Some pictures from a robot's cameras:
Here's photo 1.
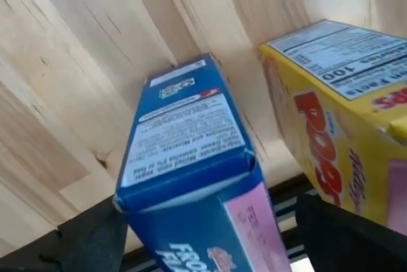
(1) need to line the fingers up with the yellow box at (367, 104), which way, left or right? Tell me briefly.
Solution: Right, I think.
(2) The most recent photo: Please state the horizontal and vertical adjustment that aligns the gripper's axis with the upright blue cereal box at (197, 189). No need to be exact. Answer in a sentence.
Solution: Move the gripper 1 centimetre to the left and 2 centimetres up.
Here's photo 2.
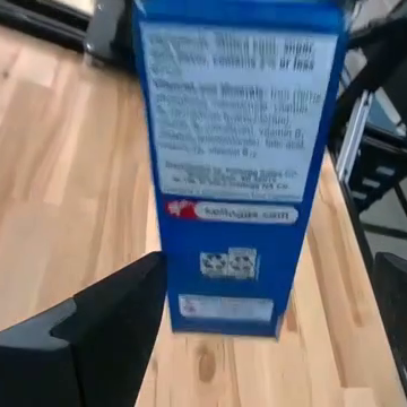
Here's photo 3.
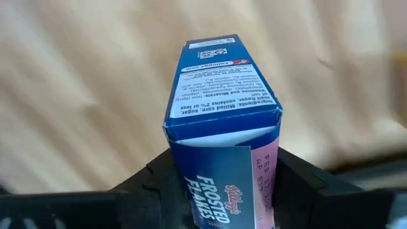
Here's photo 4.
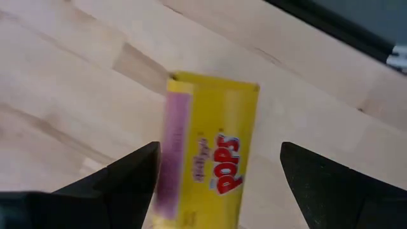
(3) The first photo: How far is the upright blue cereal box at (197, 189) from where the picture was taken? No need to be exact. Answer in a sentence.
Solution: It's 7 centimetres away.
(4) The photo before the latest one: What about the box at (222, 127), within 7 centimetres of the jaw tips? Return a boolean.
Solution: true
